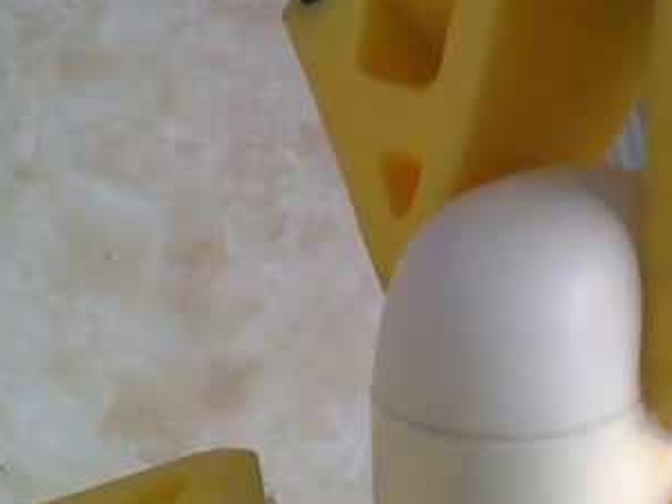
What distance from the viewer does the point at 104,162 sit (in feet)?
1.421

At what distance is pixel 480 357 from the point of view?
66 millimetres

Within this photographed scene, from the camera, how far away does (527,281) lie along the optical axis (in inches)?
2.64

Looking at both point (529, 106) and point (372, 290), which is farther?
point (372, 290)

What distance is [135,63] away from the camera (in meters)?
0.484

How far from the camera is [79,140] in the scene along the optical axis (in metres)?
0.437

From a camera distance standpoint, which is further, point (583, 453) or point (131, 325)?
point (131, 325)

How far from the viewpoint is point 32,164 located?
0.418 metres

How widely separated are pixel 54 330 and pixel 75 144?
0.104 meters

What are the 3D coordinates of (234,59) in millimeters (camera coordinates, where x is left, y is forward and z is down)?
(58, 513, -111)

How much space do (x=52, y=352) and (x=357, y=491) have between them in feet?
0.431

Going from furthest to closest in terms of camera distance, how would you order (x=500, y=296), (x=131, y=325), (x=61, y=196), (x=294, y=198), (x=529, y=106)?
(x=294, y=198) → (x=61, y=196) → (x=131, y=325) → (x=529, y=106) → (x=500, y=296)

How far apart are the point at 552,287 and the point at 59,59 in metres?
0.441

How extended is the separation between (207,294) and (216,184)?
0.223 feet

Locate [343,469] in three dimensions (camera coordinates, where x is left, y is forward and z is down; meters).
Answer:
(-0.004, 0.372, 0.088)

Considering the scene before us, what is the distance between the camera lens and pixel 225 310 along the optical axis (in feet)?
1.320

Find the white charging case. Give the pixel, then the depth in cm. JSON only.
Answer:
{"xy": [514, 352], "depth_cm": 6.5}

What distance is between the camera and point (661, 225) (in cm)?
6.9
